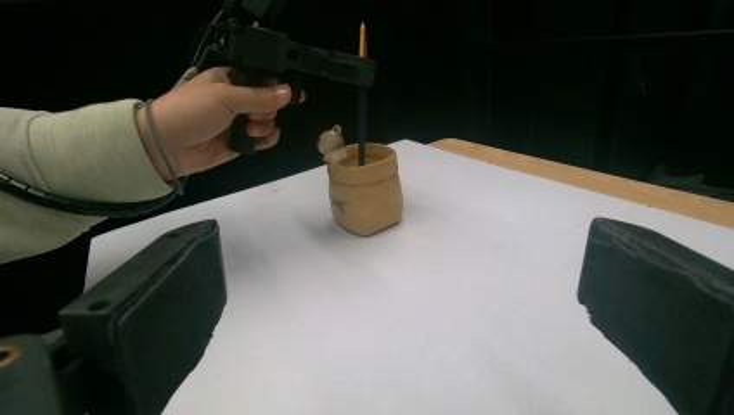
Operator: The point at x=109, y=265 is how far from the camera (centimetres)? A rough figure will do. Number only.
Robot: 39
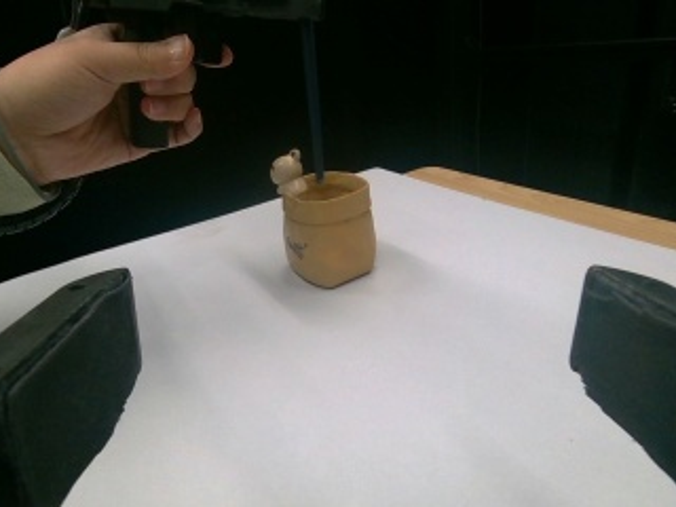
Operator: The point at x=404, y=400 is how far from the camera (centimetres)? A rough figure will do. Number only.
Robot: 26
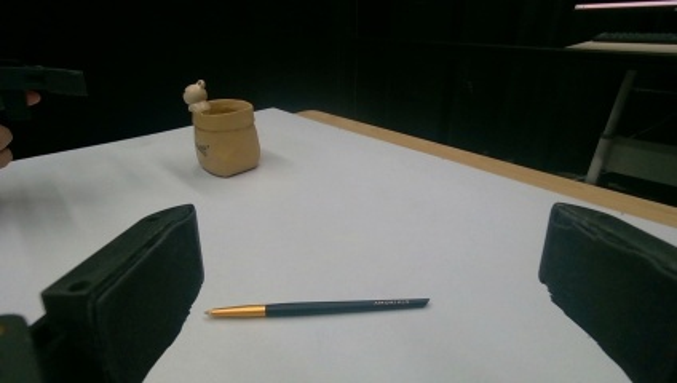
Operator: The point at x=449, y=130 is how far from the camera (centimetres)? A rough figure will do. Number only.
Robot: 157
